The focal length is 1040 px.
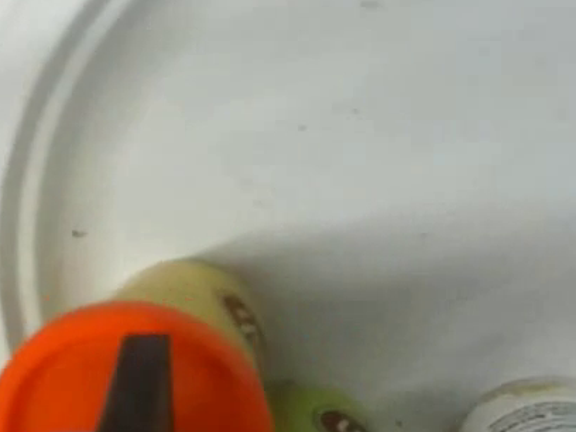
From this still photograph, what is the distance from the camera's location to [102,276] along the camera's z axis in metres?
0.22

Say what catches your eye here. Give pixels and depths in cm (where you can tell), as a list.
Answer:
- orange-lidded yellow tub [188, 294]
- white plate [507, 23]: 20.6 cm

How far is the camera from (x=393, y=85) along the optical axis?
8.27 inches

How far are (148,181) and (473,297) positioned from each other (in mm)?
75

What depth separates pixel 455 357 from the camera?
234 mm

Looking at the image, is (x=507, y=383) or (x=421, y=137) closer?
(x=421, y=137)

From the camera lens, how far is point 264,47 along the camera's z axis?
0.674ft

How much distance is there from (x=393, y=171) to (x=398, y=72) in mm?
21

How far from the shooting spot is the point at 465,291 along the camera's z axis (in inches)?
8.99

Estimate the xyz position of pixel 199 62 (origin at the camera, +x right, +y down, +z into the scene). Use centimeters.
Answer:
(-1.8, -3.0, 20.5)

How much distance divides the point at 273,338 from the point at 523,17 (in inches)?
3.40

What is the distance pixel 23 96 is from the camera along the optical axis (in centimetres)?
18.9

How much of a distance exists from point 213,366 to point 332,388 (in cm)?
7.0

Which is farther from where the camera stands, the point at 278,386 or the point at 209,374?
the point at 278,386

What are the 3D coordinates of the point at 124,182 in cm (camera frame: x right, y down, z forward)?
(-3.4, -0.7, 21.4)

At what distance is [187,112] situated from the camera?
0.688 feet

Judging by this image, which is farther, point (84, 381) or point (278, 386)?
point (278, 386)

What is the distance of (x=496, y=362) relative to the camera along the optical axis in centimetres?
23.5
